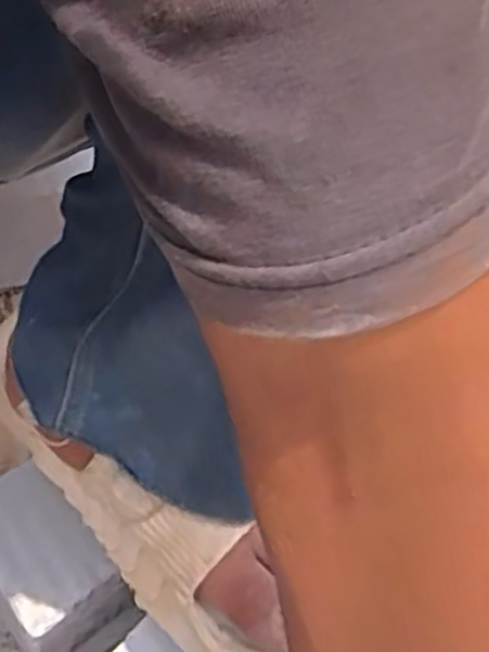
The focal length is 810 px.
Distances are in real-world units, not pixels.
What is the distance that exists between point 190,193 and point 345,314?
0.03m

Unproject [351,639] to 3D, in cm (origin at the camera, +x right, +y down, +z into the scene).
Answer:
(2.4, 6.9, 18.4)

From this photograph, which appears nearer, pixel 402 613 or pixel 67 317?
pixel 402 613

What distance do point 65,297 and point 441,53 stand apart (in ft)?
0.87

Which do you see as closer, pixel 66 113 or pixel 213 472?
pixel 66 113

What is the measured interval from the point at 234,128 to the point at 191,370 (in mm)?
222

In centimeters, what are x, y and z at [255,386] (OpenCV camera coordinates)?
(0.2, 1.2, 16.8)

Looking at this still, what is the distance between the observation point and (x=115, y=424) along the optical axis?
388 millimetres

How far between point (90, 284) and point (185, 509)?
11.7cm

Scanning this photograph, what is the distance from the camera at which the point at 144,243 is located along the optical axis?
1.050 feet

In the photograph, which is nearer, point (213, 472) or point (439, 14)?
point (439, 14)

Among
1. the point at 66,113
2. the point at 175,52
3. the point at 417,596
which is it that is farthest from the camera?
the point at 66,113

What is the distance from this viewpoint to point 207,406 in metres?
0.35

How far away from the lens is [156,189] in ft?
0.46

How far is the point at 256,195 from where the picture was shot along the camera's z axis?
12.9 cm

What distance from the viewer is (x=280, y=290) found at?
13.8 cm

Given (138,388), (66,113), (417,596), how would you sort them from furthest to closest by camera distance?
(138,388)
(66,113)
(417,596)

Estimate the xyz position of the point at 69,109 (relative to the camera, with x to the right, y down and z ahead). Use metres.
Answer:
(-0.072, -0.090, 0.330)

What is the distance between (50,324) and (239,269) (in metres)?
0.26

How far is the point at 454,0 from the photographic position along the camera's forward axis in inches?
4.92

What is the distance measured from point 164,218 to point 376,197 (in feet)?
0.13

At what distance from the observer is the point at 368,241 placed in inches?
5.20

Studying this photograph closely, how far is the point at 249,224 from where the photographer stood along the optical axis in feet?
0.43
